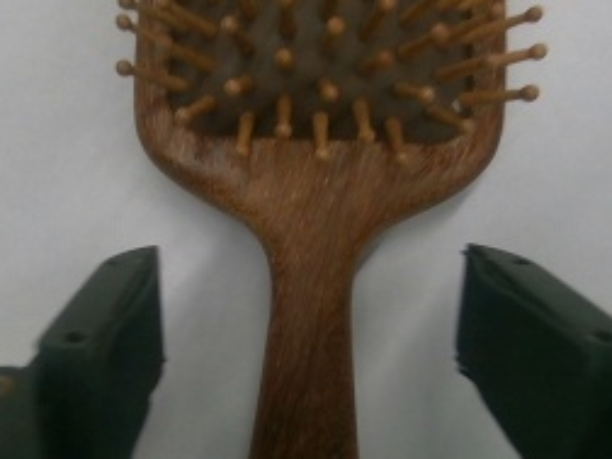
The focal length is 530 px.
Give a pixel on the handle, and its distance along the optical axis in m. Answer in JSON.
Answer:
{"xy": [307, 363], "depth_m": 0.104}

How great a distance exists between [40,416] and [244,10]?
0.235 feet

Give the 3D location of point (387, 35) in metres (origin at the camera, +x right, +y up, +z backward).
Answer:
(0.014, 0.034, -0.095)

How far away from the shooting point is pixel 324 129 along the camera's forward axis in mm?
97

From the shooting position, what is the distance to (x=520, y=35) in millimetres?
140

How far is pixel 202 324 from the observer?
121 millimetres

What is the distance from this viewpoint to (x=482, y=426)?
12.1 cm

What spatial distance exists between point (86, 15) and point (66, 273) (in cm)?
6.7

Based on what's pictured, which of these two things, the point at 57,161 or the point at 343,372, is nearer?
the point at 343,372

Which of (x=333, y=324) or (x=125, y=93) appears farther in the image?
(x=125, y=93)

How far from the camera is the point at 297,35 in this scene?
3.69 inches

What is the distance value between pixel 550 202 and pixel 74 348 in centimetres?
11.3

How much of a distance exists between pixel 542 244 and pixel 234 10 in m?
0.09

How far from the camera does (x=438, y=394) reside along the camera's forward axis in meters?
0.12

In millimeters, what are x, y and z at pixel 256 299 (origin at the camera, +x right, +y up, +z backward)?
(-12, -17, -123)

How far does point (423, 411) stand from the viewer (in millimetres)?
121

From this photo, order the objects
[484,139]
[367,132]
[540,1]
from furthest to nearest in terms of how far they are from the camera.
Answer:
[540,1]
[484,139]
[367,132]

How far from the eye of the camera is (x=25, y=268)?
12.1cm
